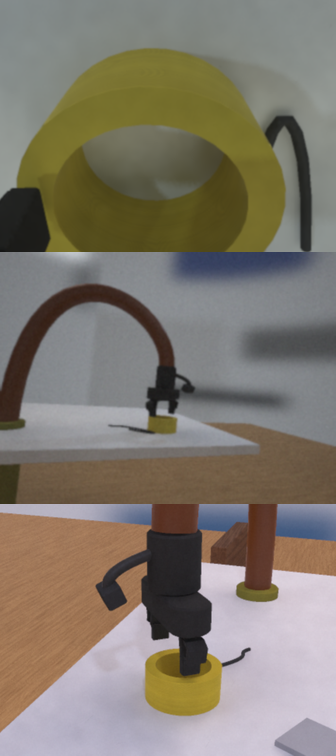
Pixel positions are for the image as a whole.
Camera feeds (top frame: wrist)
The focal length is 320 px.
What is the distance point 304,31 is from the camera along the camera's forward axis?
14.1 cm

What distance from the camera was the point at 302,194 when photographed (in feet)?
0.587

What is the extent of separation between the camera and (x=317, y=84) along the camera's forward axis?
15.3cm

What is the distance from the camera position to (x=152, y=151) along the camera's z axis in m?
0.170

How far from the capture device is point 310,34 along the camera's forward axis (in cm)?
14.1

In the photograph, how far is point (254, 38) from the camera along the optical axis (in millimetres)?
142

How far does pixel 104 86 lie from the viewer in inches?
4.24

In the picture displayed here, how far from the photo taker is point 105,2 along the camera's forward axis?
0.133 m

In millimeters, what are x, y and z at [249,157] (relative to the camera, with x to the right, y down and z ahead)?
(29, 11, 115)

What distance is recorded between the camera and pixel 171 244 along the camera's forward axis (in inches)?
6.25

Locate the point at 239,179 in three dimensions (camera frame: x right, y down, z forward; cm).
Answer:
(3.0, 2.2, 13.9)

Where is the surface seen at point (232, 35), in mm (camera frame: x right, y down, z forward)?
(29, -41, 141)
